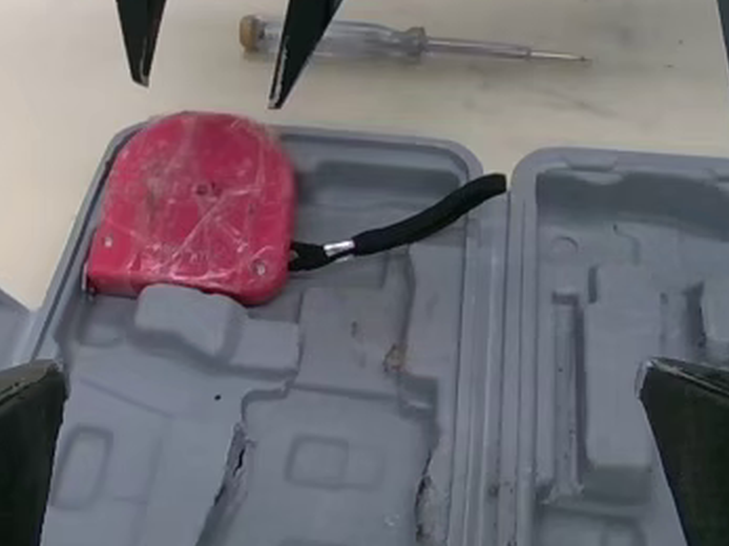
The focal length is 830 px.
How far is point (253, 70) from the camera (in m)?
0.318
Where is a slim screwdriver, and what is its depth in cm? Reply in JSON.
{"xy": [408, 40], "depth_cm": 30.7}
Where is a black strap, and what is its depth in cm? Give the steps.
Location: (408, 227)
Endpoints: (290, 265), (504, 189)
Apparent size = sqrt((504 - 290)^2 + (265 - 189)^2) = 227 px
True size ≈ 6.6 cm
Depth = focal length * true size / apparent size = 830 * 6.6 / 227 = 24.1 cm
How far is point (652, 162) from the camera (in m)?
0.242
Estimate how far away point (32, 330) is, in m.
0.228
